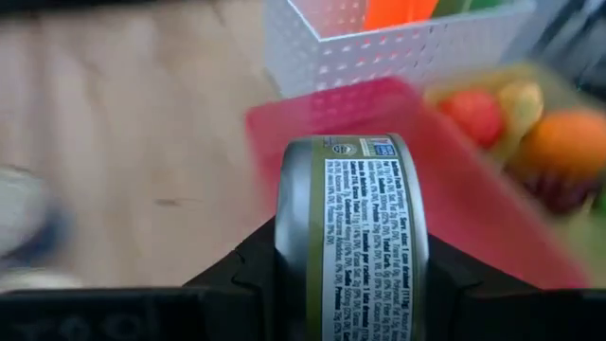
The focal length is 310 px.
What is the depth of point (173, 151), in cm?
32.8
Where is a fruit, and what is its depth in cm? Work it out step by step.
Position in the image: (470, 107)
Endpoints: (456, 93), (500, 135)
Size in pixels = √((500 − 456)² + (135 − 93)²) = 61 px
True size ≈ 6.1 cm
Depth = focal length × true size ÷ size in pixels = 310 × 6.1 ÷ 61 = 31.0 cm
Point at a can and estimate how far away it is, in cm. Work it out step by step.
Position in the image: (352, 247)
Endpoints: (276, 237), (426, 237)
Size in pixels = 426 − 276 = 150 px
True size ≈ 3.6 cm
Depth = focal length × true size ÷ size in pixels = 310 × 3.6 ÷ 150 = 7.4 cm
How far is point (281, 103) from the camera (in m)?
0.297
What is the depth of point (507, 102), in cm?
31.9
